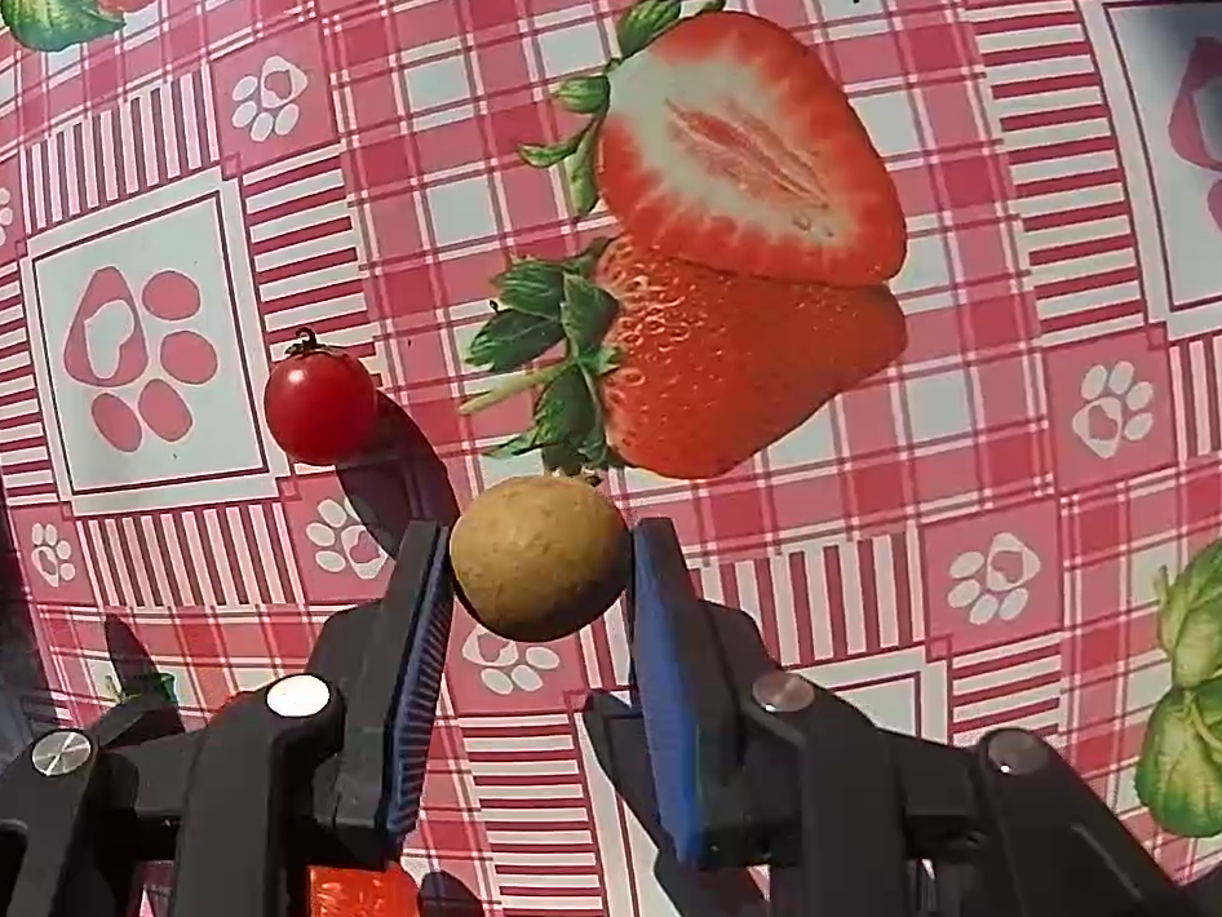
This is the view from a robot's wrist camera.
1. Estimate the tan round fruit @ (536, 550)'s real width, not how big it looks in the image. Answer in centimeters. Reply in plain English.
I'd put it at 2.5 cm.
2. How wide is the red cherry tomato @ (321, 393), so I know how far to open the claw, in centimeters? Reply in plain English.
My estimate is 2.1 cm.
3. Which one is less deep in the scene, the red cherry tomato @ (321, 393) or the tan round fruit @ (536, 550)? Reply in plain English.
The tan round fruit is in front.
